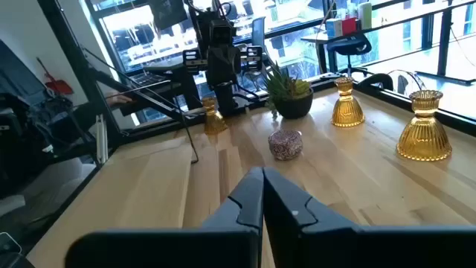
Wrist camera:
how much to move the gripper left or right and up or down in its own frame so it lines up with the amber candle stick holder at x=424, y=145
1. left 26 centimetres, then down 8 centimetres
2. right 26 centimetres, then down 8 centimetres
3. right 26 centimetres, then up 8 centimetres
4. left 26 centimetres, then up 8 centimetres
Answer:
2
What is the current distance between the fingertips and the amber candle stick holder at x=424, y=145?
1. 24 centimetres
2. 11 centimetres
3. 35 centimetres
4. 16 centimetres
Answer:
3
